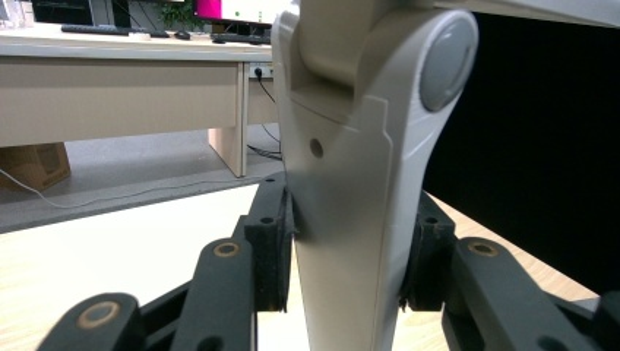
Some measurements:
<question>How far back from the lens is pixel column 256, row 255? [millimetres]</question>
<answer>Close to 76 millimetres.</answer>
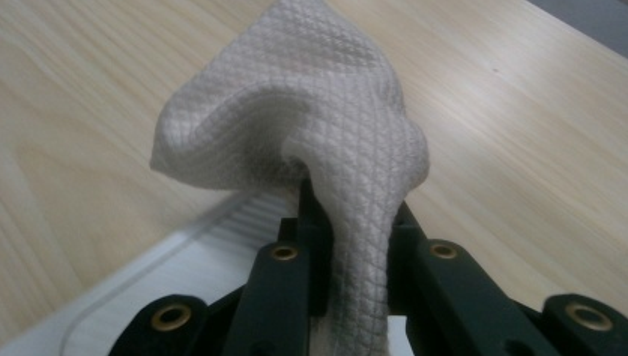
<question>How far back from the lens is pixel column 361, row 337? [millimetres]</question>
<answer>Close to 71 millimetres.</answer>
